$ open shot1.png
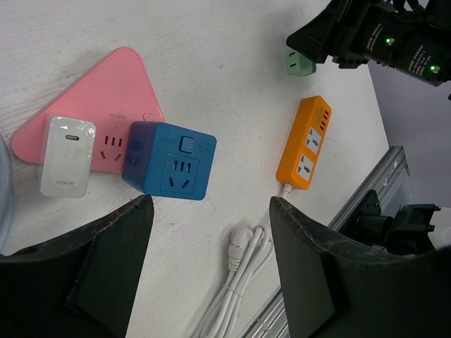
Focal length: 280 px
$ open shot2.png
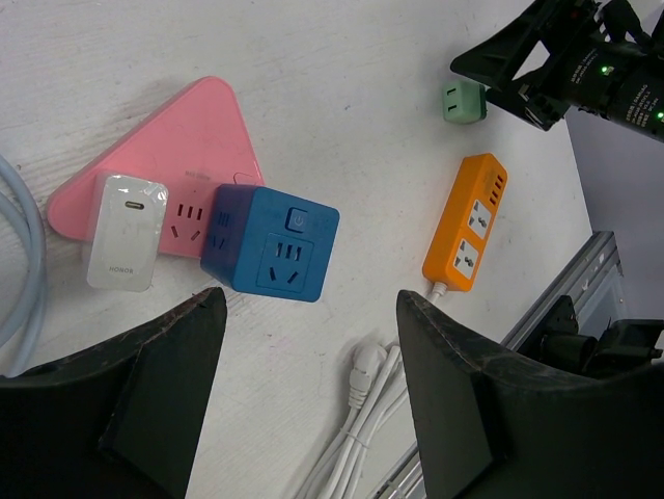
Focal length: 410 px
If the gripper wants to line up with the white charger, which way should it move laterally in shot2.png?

left

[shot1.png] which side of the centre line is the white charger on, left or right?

left

